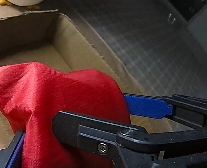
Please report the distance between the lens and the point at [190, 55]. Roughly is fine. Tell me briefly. About 789 mm.
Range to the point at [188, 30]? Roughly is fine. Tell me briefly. Depth: 1087 mm.
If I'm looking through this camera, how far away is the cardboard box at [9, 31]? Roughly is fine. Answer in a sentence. It's about 209 mm away.
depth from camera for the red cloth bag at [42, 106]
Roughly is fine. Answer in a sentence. It's roughly 89 mm from the lens.
